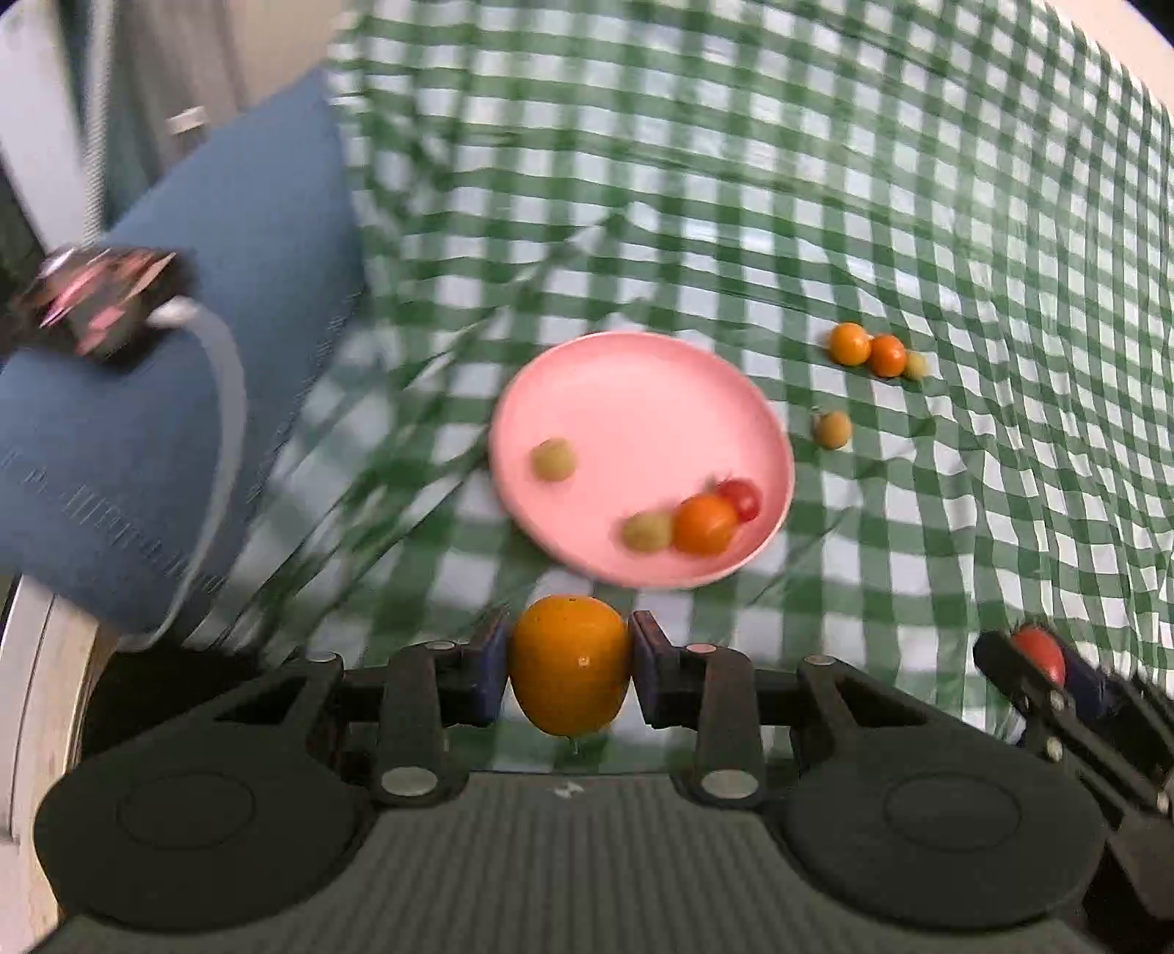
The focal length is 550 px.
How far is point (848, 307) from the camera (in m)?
0.461
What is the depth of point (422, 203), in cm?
44.5
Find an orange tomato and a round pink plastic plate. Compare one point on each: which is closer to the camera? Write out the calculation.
Orange tomato: at (706, 518), depth ≈ 30.8 cm
Round pink plastic plate: at (658, 415), depth ≈ 37.8 cm
Depths: 30.8 < 37.8
Answer: orange tomato
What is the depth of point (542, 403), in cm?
36.6
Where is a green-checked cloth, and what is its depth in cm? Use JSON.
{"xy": [731, 177], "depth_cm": 50.3}
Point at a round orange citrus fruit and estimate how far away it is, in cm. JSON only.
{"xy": [569, 643], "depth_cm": 12.6}
